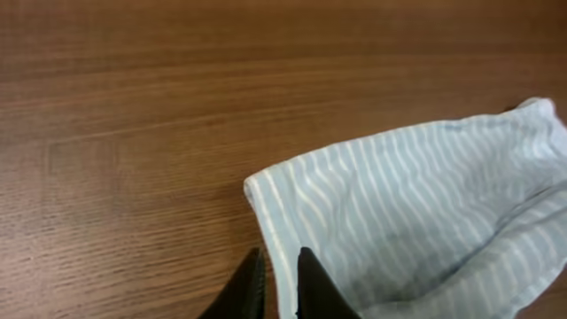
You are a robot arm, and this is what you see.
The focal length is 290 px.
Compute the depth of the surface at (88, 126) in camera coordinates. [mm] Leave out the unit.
181
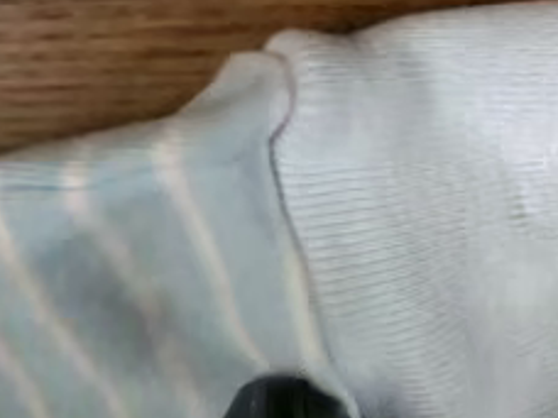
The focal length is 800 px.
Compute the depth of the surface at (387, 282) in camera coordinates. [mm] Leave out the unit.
91
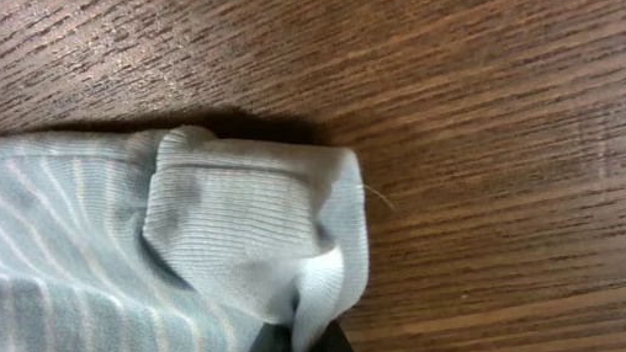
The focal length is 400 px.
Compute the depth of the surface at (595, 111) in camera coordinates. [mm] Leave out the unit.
65
